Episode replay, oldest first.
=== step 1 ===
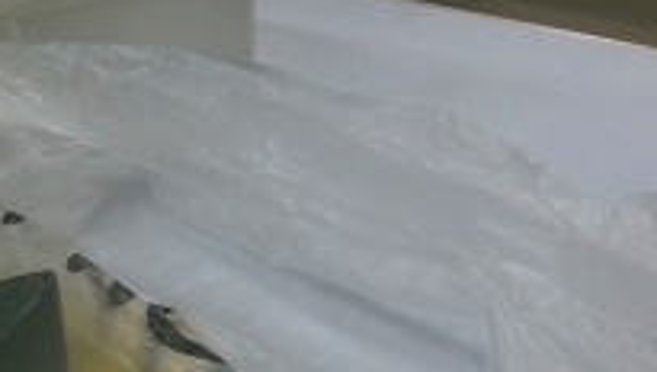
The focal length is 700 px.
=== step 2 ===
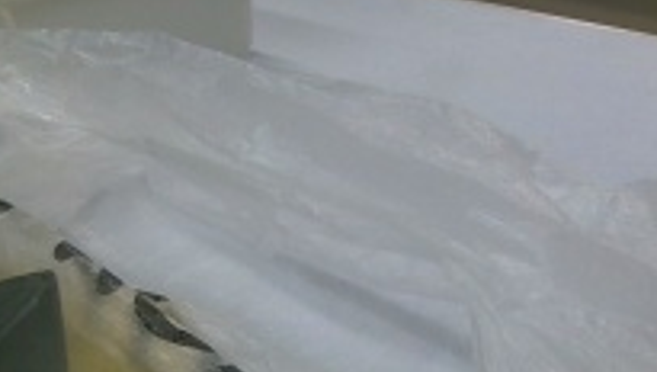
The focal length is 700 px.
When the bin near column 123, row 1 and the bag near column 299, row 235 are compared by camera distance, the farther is the bin.
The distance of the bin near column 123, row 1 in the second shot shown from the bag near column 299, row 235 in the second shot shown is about 7.7 in.
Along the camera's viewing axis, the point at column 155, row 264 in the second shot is 10.9 in out.
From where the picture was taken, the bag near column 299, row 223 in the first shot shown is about 11.9 in away.
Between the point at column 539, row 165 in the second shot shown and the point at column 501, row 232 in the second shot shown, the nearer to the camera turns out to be the point at column 501, row 232 in the second shot shown.
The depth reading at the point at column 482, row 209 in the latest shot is 11.6 in.
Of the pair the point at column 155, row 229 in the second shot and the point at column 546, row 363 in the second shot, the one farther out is the point at column 155, row 229 in the second shot.
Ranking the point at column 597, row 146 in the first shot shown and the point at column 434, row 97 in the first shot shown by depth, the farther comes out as the point at column 434, row 97 in the first shot shown.
